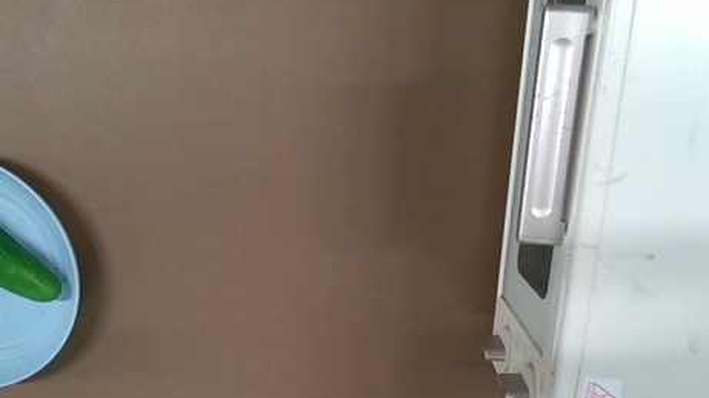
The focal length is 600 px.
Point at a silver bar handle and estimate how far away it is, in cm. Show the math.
Pixel: (554, 122)
Opposite edges: (538, 243), (569, 6)
Apparent size = √((569 − 538)² + (243 − 6)²) = 239 px
True size ≈ 13.2 cm
Distance = focal length × true size / apparent size = 600 × 13.2 / 239 = 33.1 cm
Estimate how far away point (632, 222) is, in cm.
32.9
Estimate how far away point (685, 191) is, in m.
0.32
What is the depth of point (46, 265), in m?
0.55
